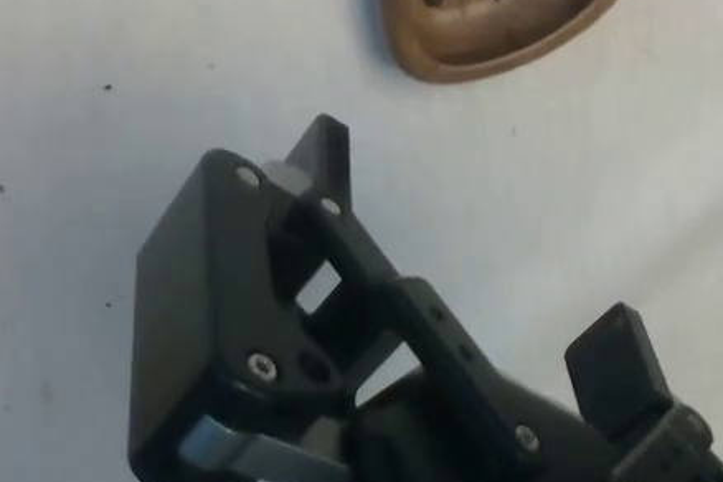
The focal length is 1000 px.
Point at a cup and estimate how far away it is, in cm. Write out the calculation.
Position in the image: (502, 14)
Edges: (383, 24), (590, 24)
Apparent span = 590 - 383 = 207 px
Physical span ≈ 6.5 cm
Distance = focal length * physical span / apparent span = 1000 * 6.5 / 207 = 31.4 cm
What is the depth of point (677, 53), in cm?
34.7
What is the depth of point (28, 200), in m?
0.339
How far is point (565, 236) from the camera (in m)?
0.387
